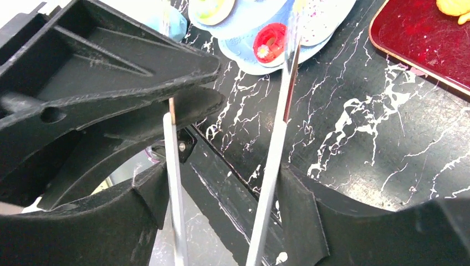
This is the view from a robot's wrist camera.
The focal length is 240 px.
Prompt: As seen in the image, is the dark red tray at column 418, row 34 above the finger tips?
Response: Yes.

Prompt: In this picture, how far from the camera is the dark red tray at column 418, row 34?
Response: 27.8 centimeters.

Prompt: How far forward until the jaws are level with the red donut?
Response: 26.0 centimeters.

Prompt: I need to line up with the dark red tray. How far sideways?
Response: Right by 22.5 centimeters.

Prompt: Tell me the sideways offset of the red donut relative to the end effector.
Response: Right by 6.4 centimeters.

